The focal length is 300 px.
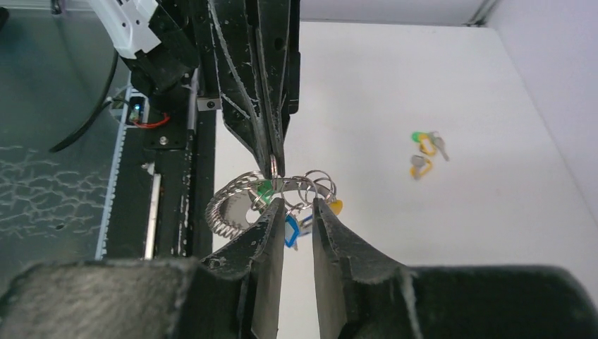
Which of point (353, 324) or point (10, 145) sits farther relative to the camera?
point (10, 145)

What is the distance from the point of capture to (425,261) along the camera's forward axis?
0.50 metres

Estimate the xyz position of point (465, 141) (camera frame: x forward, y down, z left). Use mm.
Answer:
(613, -57, -332)

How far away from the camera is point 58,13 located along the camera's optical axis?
639 millimetres

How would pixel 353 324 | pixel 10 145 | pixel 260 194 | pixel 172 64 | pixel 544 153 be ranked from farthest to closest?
pixel 544 153, pixel 10 145, pixel 172 64, pixel 260 194, pixel 353 324

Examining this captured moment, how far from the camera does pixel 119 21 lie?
39.2 centimetres

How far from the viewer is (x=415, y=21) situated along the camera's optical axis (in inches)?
32.40

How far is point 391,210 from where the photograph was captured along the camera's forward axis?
0.53 metres

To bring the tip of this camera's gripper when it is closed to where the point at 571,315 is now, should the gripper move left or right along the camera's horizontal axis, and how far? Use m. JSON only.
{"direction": "right", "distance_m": 0.029}

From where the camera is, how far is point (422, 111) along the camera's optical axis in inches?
25.02

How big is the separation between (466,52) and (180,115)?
670 mm

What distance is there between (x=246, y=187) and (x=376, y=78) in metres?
0.55

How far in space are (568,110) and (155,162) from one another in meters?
0.80

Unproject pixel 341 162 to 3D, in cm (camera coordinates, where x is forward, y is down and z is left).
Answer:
(56.3, -1.4, -7.4)

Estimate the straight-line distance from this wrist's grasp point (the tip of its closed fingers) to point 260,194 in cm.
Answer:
4.6

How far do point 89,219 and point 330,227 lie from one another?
499 millimetres

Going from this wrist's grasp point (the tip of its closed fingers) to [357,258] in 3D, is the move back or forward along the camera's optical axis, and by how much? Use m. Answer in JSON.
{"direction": "back", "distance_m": 0.069}

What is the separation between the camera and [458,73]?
69.5 cm

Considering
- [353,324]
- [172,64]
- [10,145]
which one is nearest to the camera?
[353,324]

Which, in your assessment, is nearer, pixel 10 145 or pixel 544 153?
pixel 10 145

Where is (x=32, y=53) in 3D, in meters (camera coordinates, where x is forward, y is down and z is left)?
(0.589, -0.228, 0.527)

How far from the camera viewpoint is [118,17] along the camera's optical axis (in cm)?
39.0

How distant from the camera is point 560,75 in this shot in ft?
2.04

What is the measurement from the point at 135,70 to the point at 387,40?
0.55m

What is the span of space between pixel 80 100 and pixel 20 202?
0.20 metres

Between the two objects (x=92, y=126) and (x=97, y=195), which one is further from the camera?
(x=92, y=126)

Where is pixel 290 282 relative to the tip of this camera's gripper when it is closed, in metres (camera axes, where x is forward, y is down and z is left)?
(0.313, 0.155, 0.015)
